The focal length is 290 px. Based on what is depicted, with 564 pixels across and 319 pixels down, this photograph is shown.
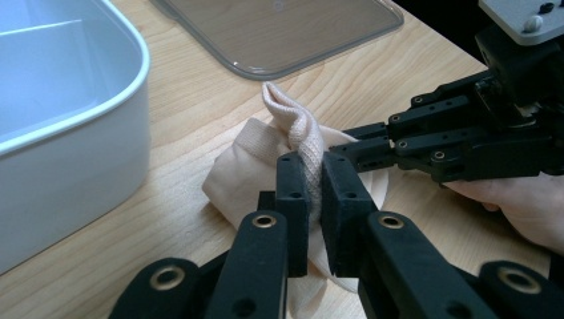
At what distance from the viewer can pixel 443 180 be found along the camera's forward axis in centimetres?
16.6

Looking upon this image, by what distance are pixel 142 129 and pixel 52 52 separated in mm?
69

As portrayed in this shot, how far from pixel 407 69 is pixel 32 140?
0.346 metres

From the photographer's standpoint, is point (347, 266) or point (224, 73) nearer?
point (347, 266)

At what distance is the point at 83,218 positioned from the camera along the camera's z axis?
133mm

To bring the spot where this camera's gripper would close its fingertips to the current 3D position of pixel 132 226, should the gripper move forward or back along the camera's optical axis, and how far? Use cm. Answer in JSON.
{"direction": "forward", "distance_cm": 3.6}

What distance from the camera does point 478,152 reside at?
15.2 cm

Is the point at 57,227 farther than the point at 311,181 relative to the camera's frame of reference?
Yes

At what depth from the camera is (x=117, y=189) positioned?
13.7 centimetres

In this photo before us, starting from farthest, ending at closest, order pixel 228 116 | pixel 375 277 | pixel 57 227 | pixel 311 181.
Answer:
pixel 228 116 → pixel 57 227 → pixel 311 181 → pixel 375 277

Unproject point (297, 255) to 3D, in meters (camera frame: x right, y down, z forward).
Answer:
(0.004, 0.026, 0.079)

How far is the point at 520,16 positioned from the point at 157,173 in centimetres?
20.1

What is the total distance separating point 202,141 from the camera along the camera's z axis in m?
0.193

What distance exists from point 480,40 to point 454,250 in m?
0.139

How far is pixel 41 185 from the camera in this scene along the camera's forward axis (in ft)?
0.318

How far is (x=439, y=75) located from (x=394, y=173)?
195 millimetres

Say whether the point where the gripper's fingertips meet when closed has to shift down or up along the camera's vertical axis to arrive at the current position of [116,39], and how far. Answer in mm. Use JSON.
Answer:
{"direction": "up", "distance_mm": 62}

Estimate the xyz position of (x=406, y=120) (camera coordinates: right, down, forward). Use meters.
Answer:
(0.081, -0.026, 0.189)

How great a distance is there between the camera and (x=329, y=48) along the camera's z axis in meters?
0.305

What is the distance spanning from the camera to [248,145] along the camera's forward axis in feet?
0.419

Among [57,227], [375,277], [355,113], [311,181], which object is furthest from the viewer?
[355,113]

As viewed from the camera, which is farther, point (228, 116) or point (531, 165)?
point (228, 116)

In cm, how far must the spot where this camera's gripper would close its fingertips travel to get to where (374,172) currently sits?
10.3

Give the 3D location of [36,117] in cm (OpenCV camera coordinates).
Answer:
(-13.7, -2.4, 15.9)

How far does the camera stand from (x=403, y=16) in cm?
41.3

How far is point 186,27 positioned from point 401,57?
24.4 centimetres

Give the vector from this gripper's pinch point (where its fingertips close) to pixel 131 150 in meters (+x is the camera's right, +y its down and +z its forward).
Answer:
(-0.075, -0.011, 0.010)
